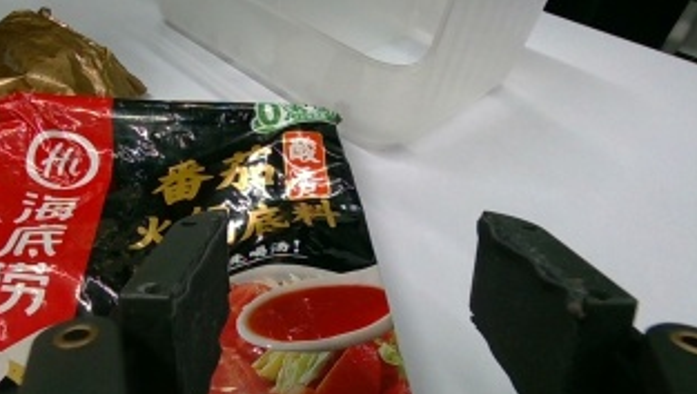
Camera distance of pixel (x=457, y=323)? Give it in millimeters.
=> I'd say 182 mm.
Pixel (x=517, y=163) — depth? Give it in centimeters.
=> The depth is 25.7 cm.
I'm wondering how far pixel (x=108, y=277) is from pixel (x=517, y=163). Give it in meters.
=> Best guess: 0.201 m.
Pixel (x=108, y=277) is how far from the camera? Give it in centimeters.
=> About 14.7 cm.
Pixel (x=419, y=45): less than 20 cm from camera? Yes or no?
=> no
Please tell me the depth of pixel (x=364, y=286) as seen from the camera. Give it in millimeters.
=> Roughly 156 mm from the viewpoint.
